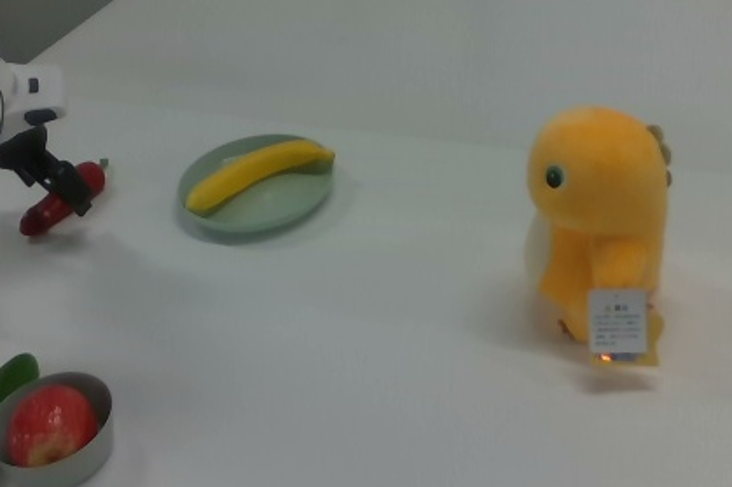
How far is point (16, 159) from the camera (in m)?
1.190
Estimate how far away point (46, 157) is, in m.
1.218
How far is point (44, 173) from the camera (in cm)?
122.3
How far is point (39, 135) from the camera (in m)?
1.200
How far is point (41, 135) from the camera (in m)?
1.203
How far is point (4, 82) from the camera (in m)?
1.120
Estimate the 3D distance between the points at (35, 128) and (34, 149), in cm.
2.4
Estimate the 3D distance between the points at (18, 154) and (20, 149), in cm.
0.8
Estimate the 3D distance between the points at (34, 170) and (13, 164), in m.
0.039
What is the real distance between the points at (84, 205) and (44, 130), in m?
0.113
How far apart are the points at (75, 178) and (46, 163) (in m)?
0.038
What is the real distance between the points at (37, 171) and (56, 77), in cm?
13.2
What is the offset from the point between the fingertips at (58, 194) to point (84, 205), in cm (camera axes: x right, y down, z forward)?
4.2, 1.2, -4.1
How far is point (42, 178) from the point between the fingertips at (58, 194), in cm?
8.3
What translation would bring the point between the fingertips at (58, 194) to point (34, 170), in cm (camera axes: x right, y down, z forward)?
-0.7, -3.0, -8.7
